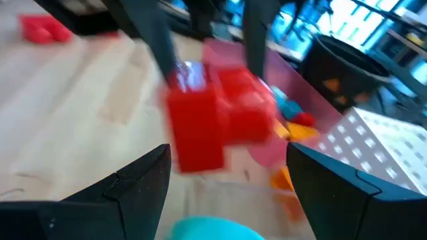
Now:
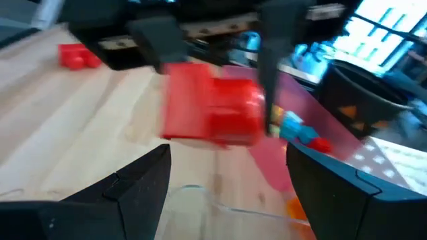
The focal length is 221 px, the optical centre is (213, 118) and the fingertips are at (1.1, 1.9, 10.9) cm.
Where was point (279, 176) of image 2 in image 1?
[264, 153]
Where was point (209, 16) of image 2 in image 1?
out of view
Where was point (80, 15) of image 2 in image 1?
out of view
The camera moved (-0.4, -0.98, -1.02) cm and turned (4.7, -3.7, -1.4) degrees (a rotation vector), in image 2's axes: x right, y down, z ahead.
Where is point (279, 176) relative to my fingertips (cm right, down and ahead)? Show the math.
Same point in image 1: (264, 153)
Lens distortion: small
Without the rotation = (264, 153) rotated by (-4.7, 3.7, 1.4) degrees = (279, 174)
Disparity in y = 174 - 176 = -2 px, too small to triangulate
Estimated depth ≈ 32.7 cm
Right of the camera = (x - centre x) · depth / focal length = (279 - 213) · 32.7 / 221 = 9.8 cm
Down from the camera = (y - centre y) · depth / focal length = (176 - 118) · 32.7 / 221 = 8.6 cm
From the fingertips = (right, down, depth) - fingertips = (9.8, 8.6, 32.7) - (1.1, 1.9, 10.9) = (8.7, 6.7, 21.8) cm
Between the fingers? no
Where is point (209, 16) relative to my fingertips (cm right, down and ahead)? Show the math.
Same point in image 1: out of view, so can't triangulate
Estimated depth ≈ 15.0 cm
Right of the camera = (x - centre x) · depth / focal length = (209 - 213) · 15.0 / 221 = -0.3 cm
Down from the camera = (y - centre y) · depth / focal length = (16 - 118) · 15.0 / 221 = -6.9 cm
From the fingertips = (right, down, depth) - fingertips = (-0.3, -6.9, 15.0) - (1.1, 1.9, 10.9) = (-1.4, -8.8, 4.1) cm
Between the fingers? no
